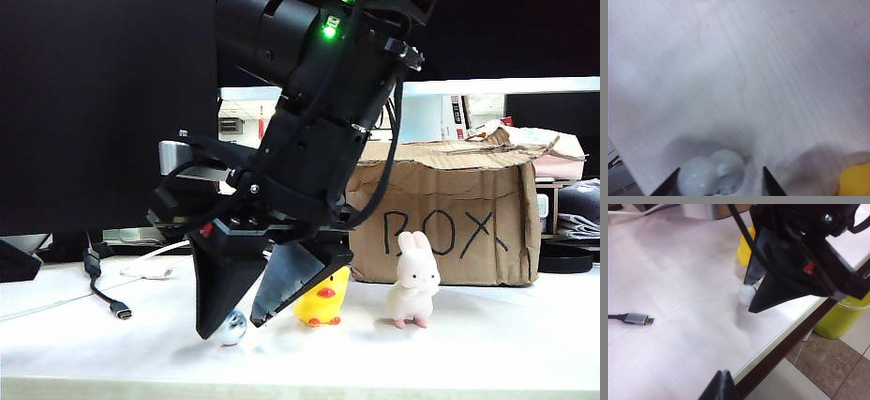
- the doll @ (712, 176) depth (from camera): 3.4 inches
